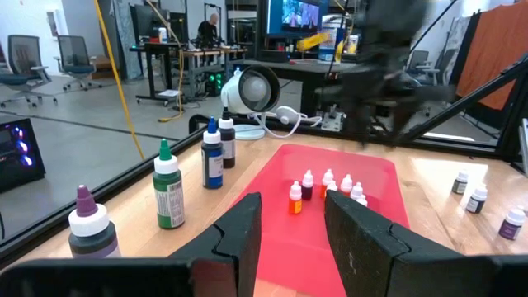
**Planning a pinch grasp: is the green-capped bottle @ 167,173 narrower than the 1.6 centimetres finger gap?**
nope

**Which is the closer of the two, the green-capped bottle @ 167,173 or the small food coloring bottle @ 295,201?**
the green-capped bottle

